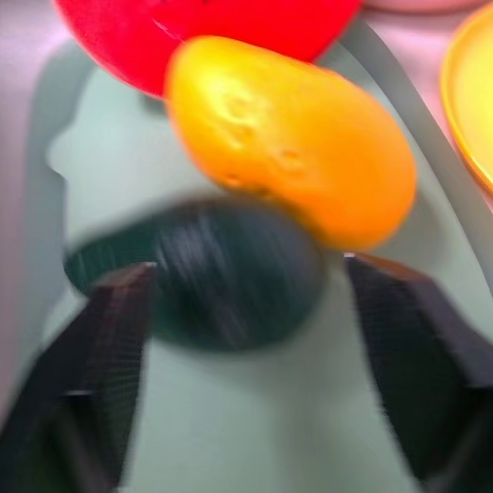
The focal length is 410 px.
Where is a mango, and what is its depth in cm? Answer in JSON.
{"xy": [275, 127], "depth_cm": 14.1}
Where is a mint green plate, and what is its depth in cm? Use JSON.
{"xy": [287, 418], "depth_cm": 14.3}
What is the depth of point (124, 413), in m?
0.07
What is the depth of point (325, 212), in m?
0.14
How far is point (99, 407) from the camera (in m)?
0.06
